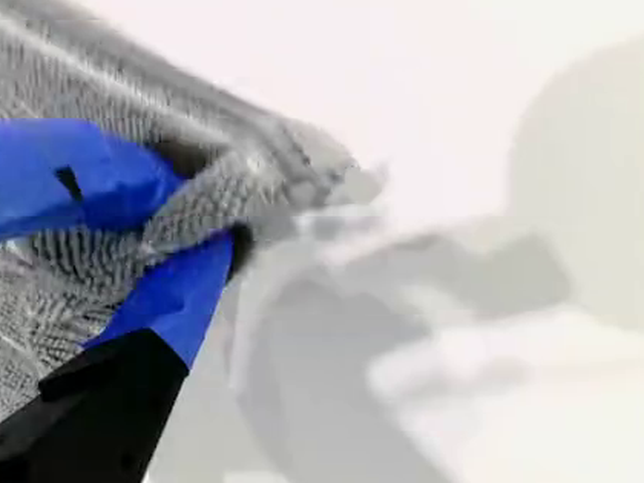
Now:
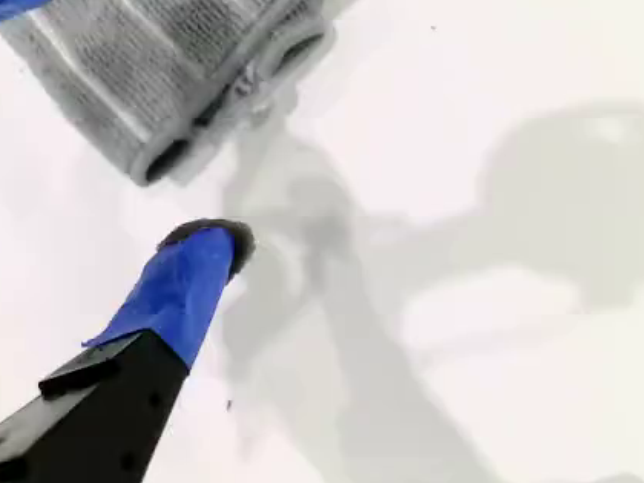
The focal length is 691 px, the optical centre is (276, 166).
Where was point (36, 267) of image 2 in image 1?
out of view
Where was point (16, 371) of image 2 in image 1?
out of view
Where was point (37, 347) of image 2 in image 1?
out of view
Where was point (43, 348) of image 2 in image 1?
out of view
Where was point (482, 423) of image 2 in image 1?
out of view
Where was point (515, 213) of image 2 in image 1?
out of view
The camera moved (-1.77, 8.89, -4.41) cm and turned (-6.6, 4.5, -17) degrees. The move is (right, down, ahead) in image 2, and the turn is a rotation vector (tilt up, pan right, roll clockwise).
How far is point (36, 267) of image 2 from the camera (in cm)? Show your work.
In image 1: out of view, so can't triangulate
Depth ~ 24.4 cm
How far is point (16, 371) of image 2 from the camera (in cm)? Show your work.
In image 1: out of view, so can't triangulate
Depth ~ 25.2 cm
